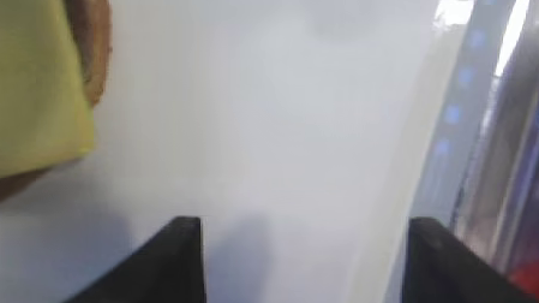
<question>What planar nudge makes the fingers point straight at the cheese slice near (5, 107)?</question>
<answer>3.4 in left, 0.6 in up</answer>
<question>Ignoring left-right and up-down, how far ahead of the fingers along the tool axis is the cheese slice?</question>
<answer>about 2.3 in</answer>
